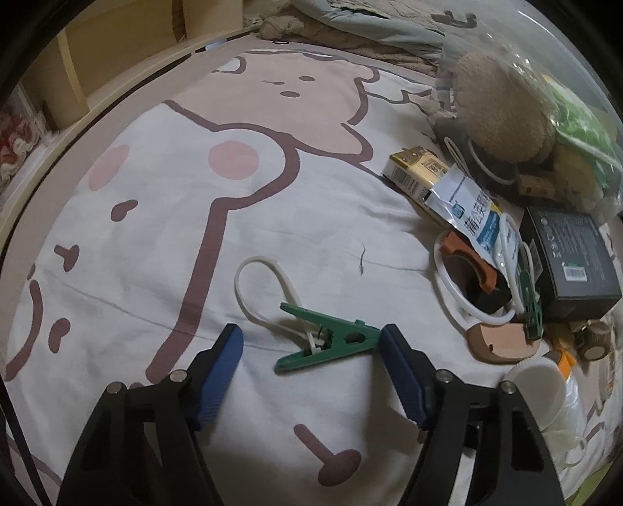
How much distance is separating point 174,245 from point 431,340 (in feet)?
0.520

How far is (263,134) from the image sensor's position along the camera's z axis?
186 millimetres

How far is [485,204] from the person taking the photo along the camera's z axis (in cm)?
14.4

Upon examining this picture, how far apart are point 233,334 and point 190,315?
0.027m

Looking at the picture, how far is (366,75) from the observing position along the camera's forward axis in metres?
0.298

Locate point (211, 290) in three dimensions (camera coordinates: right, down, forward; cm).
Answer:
(-5.0, 1.2, 11.6)

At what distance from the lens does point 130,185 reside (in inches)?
5.28

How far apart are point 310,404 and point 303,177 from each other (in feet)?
0.488

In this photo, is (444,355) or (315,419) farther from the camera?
(444,355)

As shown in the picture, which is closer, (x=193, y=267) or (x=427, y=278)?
(x=193, y=267)

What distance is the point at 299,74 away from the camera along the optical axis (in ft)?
0.941

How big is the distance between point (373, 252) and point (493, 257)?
0.287 ft

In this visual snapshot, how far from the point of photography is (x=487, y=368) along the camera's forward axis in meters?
0.110

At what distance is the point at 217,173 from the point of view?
15.6cm

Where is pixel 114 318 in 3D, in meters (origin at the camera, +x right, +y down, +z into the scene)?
(-0.104, 0.027, 0.094)

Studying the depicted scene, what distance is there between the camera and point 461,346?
0.392 ft

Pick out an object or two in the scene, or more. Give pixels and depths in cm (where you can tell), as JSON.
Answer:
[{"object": "black box", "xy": [569, 261]}, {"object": "yellow box", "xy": [417, 175], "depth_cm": 16.2}, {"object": "white bottle", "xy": [545, 393]}, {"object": "green clothes clip", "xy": [329, 343], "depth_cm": 10.6}, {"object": "cartoon-print blanket", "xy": [156, 218], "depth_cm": 12.9}, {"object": "white cable", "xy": [460, 296]}]
